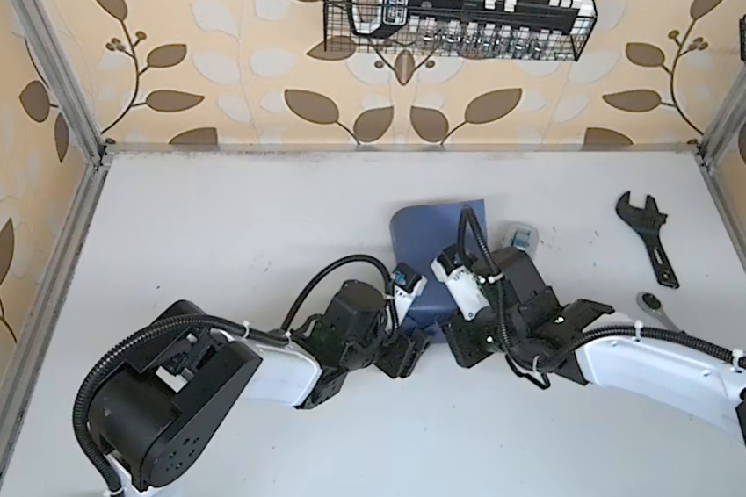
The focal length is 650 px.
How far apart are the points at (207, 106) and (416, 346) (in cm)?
60.9
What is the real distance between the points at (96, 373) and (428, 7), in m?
0.62
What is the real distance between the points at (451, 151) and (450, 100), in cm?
11.2
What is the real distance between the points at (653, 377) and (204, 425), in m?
0.38
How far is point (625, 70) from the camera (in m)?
1.12
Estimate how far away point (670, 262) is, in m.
1.05
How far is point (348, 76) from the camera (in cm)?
113.6
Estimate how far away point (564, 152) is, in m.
1.23
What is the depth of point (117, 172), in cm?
122.1
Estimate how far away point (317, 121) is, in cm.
121.7
